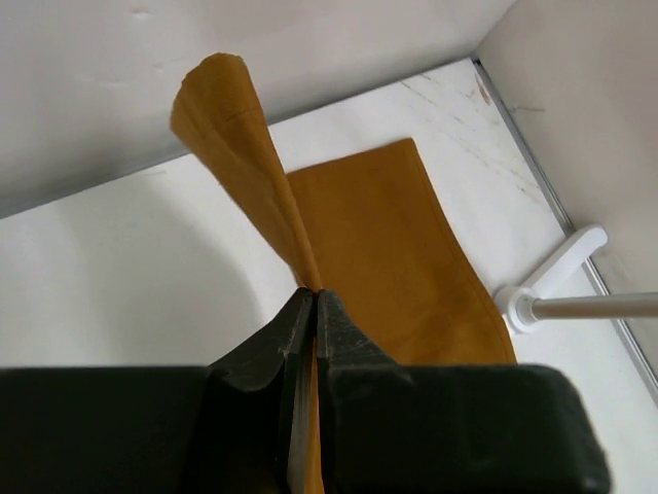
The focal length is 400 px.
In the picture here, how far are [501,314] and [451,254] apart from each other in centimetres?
9.3

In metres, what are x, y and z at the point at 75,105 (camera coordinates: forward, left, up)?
(0.303, 0.195, 0.112)

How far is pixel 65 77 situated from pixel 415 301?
1.248 feet

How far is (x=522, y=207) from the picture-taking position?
0.56 metres

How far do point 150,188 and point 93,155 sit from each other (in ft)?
0.19

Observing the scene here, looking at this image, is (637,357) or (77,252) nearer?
(77,252)

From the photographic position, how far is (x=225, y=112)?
15.2 centimetres

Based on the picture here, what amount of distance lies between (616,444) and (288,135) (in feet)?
1.90

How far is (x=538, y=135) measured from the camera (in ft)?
1.88

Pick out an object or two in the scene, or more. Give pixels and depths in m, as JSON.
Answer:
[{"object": "cloth", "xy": [258, 185], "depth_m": 0.154}]

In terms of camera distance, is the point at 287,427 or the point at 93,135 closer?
the point at 287,427

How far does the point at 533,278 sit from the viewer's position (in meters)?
0.52

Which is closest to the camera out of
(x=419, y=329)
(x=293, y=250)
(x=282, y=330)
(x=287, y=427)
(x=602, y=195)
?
(x=287, y=427)

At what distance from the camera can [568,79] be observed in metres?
0.50

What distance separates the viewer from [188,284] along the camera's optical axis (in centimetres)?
39.0

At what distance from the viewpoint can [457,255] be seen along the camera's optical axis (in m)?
0.49

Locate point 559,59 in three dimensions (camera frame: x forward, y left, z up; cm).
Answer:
(50.0, -28.6, 24.3)

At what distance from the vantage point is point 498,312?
481 mm
